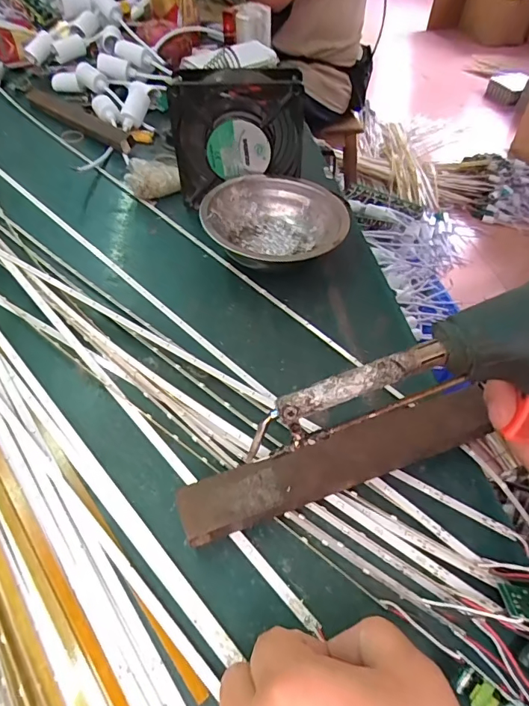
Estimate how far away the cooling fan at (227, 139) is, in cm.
44.1
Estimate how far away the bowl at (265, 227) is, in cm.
41.2
